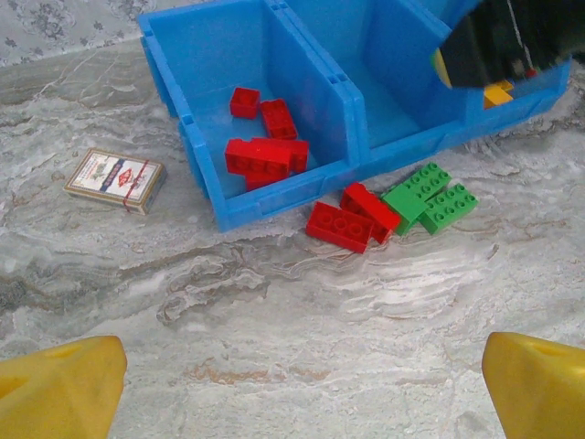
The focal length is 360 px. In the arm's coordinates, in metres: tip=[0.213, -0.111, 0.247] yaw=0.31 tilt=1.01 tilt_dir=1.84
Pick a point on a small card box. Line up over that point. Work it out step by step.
Small card box: at (116, 179)
Spot straight below the gripper: (284, 416)
Gap right in the image ≈ -0.185 m
Gap up in the image ≈ 0.219 m
Image right, in the arm's axes = (cos(yaw), sin(yaw)) = (cos(0.31), sin(0.31)) = (0.952, 0.305)
Image up, in the arm's axes = (-sin(yaw), cos(yaw)) = (-0.305, 0.952)
Move = gap right * image right + gap up * image up = -0.185 * (0.952, 0.305) + 0.219 * (-0.305, 0.952) = (-0.243, 0.152) m
Goal = tip + move = (0.213, -0.111) + (-0.243, 0.152) = (-0.030, 0.041) m
Distance to move = sqrt((-0.243)^2 + 0.152^2) = 0.287 m
Lined up before the move (within 0.02 m)? 0.287 >= 0.02, so no
